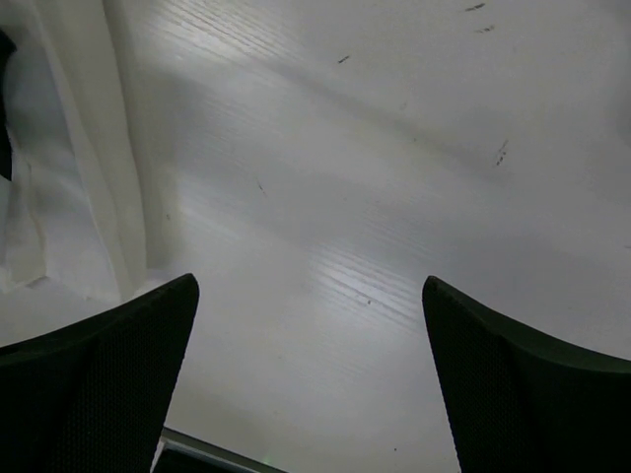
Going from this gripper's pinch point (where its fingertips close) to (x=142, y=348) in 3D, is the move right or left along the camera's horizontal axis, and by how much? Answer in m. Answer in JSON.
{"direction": "left", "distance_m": 0.043}

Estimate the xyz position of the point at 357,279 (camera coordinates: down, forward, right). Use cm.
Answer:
(3.4, 28.7, 2.4)

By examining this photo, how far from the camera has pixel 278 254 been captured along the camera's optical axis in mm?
283

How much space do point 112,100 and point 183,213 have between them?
8.4 centimetres

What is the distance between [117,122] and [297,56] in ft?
0.392

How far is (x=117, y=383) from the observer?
0.091 m

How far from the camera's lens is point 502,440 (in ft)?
0.269

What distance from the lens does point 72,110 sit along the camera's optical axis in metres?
0.209

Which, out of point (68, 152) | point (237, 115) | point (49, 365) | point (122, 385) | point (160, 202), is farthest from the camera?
point (160, 202)

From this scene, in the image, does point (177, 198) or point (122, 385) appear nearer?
point (122, 385)

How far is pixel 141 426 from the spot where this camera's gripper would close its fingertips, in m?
0.071

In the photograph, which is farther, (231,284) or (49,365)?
(231,284)

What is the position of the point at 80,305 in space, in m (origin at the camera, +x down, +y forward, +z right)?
(0.058, 0.307, -0.196)

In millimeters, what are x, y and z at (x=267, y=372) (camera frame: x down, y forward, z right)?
(116, 322, -47)

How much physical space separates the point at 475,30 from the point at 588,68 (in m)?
0.073

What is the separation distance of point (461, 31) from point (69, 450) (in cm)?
25.8

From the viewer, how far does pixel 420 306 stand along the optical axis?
292 mm

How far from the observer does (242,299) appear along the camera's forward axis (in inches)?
11.71

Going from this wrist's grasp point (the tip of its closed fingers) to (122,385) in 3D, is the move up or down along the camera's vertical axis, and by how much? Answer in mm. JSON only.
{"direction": "down", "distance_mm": 18}

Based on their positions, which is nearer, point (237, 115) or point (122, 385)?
point (122, 385)

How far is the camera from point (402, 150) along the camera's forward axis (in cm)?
25.2

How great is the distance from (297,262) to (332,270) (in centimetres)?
2.7

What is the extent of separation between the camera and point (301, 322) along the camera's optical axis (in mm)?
302

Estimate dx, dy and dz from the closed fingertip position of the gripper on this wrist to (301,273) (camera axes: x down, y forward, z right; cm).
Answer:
(1.0, 13.8, -1.1)

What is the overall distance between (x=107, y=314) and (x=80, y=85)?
172 mm

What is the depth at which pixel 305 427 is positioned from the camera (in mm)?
341

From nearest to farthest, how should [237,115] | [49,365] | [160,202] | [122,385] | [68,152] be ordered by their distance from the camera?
[49,365], [122,385], [68,152], [237,115], [160,202]
